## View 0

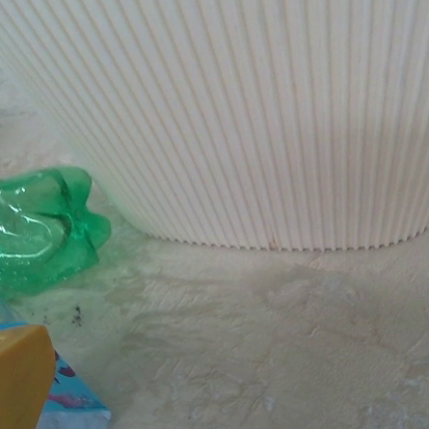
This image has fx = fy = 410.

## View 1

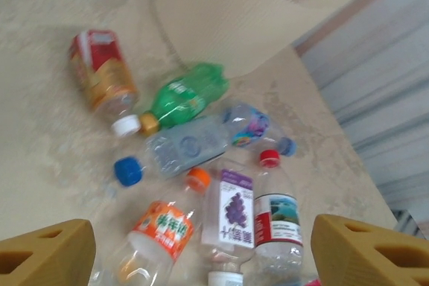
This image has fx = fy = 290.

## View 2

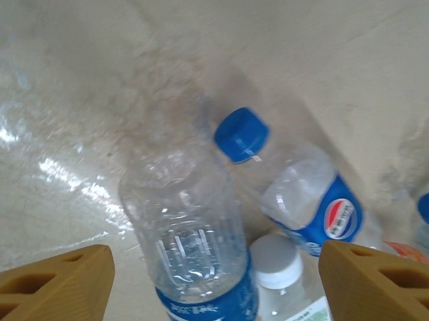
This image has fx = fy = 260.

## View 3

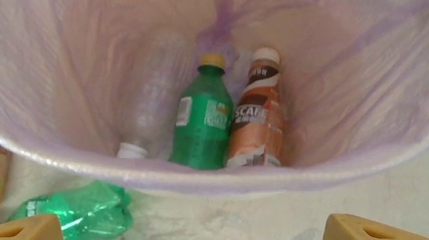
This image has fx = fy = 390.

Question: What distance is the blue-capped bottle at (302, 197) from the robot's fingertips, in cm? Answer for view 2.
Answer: 8.6 centimetres

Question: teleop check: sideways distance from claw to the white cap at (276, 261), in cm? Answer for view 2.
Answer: 4.7 centimetres right

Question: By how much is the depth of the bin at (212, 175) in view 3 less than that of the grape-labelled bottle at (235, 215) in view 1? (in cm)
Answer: 21.7 centimetres

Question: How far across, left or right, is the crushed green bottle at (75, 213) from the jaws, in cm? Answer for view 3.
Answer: 11.7 centimetres left

